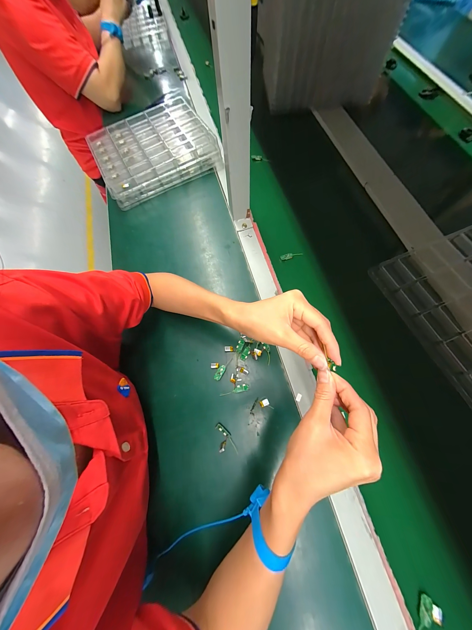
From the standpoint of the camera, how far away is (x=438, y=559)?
467 mm

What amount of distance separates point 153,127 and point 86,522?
0.760 m

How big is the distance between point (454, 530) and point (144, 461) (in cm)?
76.8

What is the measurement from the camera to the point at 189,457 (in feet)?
1.104

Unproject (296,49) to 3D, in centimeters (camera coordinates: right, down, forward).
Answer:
(15.1, -65.8, 51.0)

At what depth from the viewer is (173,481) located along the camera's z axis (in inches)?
12.77

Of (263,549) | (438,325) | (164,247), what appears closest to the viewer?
(263,549)

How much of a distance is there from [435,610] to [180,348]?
49.9 cm

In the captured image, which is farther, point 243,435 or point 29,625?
point 243,435

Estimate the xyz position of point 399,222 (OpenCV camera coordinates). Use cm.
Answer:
(38.5, -21.7, 48.3)

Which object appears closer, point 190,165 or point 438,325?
point 438,325

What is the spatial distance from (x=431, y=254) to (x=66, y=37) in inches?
41.26

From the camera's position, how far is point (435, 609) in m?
0.263

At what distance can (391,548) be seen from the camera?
0.486 m

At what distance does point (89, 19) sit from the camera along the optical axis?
0.737m

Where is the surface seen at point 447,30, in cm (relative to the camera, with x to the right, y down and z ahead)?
(85.1, -114.4, 82.5)

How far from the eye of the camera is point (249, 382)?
0.368 m

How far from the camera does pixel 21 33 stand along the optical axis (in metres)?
0.516

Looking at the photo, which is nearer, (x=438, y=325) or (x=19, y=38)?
(x=438, y=325)

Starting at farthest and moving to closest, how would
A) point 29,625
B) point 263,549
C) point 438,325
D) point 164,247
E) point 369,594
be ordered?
point 164,247 → point 438,325 → point 369,594 → point 263,549 → point 29,625

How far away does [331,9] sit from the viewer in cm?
45.3

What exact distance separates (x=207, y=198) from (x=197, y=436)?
53.6 centimetres

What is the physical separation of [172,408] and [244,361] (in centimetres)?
15.1
